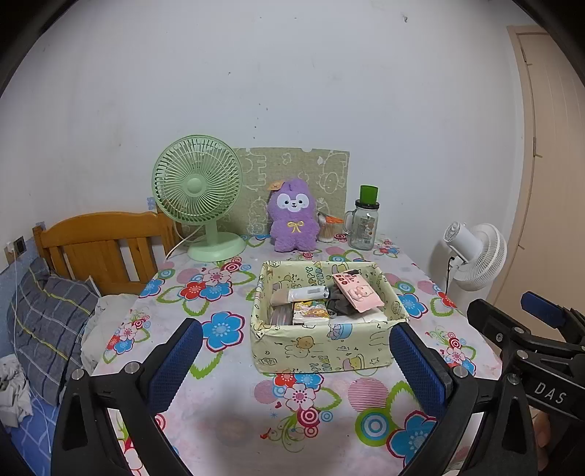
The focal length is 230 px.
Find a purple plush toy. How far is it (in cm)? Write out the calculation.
Position in the image: (293, 220)
Edge pixels: (270, 219), (316, 212)
Span in pixels = sqrt((316 - 270)^2 + (219 - 212)^2) = 47 px
Real span: about 13.0 cm
Depth = focal length * real span / span in pixels = 230 * 13.0 / 47 = 63.6 cm
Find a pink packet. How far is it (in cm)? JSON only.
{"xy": [360, 291], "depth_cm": 29.8}
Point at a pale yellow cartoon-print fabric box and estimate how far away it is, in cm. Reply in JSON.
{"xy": [322, 348], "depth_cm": 24.6}
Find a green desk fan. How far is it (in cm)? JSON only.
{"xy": [199, 194], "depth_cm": 44.4}
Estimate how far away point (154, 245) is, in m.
0.70
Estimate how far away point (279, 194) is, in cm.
62.7
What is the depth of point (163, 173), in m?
0.41
